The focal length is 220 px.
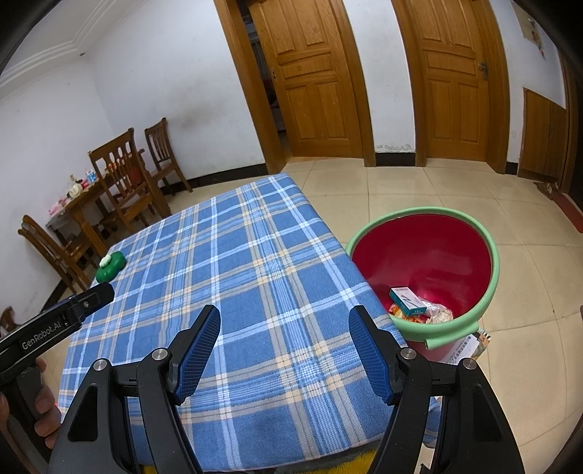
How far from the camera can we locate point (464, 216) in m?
0.284

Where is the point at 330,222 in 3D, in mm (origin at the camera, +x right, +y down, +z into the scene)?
(254, -157, 1288)

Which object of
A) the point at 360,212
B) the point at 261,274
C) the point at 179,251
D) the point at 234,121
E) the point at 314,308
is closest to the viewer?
the point at 314,308

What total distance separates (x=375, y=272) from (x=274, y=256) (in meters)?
0.223

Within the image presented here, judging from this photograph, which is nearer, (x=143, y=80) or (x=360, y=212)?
(x=360, y=212)

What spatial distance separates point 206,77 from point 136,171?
3.438 feet

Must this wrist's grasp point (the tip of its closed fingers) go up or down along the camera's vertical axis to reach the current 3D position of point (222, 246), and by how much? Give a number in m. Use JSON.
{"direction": "up", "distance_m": 0.042}

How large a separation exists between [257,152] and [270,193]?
66.47 inches

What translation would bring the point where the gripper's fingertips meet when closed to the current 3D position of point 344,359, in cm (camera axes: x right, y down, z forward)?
(5.1, 6.2, 5.3)

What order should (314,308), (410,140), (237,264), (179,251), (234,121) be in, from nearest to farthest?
(314,308) → (237,264) → (179,251) → (410,140) → (234,121)

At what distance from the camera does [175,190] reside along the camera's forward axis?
2478mm

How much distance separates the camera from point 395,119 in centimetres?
138.7

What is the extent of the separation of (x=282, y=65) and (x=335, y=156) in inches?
41.73

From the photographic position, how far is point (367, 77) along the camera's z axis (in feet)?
4.003

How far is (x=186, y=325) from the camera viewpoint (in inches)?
10.13

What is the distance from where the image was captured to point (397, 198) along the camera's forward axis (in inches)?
51.59

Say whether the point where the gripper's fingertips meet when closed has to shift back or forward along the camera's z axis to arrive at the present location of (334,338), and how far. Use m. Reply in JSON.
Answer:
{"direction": "forward", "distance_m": 0.072}

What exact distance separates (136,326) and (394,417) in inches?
13.94

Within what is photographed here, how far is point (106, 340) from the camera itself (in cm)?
26.3

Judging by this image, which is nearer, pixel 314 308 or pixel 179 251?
pixel 314 308

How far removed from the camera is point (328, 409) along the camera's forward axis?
0.151m

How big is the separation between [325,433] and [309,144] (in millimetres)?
2293

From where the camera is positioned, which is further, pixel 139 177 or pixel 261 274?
pixel 139 177

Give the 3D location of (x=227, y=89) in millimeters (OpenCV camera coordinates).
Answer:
(-507, -1383, 1547)

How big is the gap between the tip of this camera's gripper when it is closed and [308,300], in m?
0.119

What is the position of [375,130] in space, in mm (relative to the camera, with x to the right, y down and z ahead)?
(702, -942, 1503)

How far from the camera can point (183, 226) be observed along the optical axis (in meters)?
0.474
